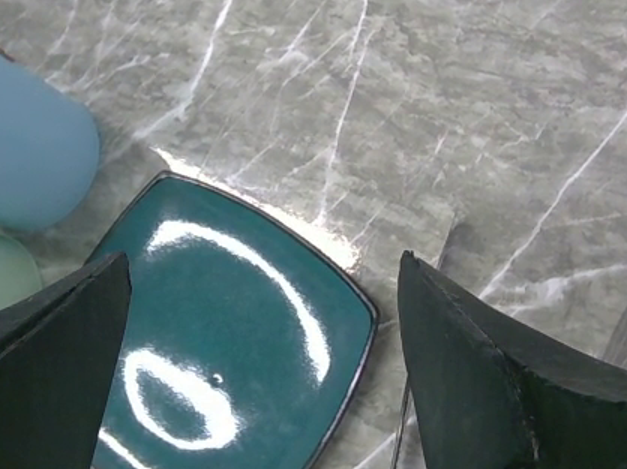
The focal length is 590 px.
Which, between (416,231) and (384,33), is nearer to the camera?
(416,231)

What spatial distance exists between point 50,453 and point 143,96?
35.0cm

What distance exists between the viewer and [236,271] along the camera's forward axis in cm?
35.9

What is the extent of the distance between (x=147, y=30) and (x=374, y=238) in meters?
0.228

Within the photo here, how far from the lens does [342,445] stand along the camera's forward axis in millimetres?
353

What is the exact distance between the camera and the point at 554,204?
1.155ft

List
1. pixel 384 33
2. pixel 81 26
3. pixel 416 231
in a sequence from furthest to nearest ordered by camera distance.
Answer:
pixel 81 26 > pixel 384 33 > pixel 416 231

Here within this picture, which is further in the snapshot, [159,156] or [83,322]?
[159,156]

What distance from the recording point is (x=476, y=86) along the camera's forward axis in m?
0.371

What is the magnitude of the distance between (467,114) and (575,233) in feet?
0.310

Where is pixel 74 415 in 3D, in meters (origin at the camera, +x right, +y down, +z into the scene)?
(-0.045, 0.034, 0.112)

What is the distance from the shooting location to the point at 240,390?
350 millimetres

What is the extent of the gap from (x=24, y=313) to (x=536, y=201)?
12.35 inches

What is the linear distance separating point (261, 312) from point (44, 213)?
0.166m

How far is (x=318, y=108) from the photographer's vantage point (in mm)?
388

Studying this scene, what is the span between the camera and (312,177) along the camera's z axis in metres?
0.381

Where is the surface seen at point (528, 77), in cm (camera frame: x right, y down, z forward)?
(13.3, -9.8, 36.6)

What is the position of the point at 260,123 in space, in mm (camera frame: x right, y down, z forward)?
(-36, -75, 394)

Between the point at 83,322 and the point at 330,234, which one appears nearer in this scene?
the point at 83,322

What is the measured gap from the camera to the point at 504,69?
1.212 feet

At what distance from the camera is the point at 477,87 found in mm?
371

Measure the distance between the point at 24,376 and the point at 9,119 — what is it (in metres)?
0.262

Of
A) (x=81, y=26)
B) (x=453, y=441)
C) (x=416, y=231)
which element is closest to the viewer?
(x=453, y=441)
